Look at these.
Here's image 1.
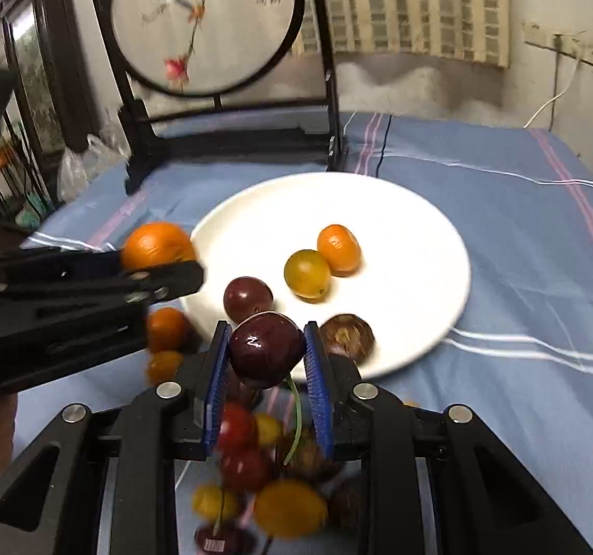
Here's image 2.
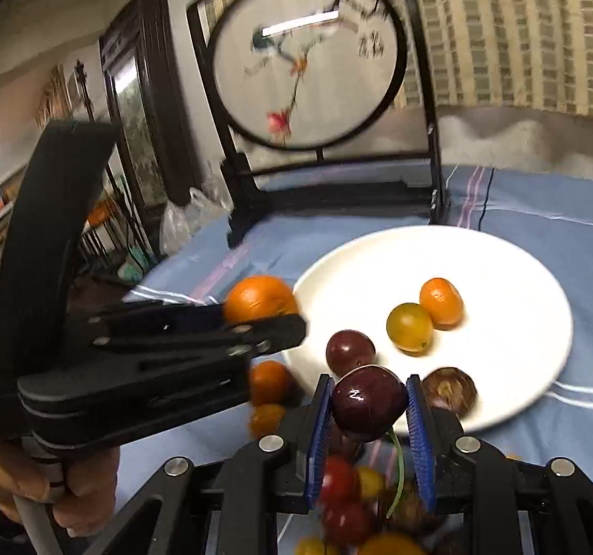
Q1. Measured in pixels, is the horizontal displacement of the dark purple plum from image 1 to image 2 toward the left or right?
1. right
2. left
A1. 1.

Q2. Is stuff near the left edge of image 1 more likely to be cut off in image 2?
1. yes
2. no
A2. 2.

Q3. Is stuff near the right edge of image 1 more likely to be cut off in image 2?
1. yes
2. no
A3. 1.

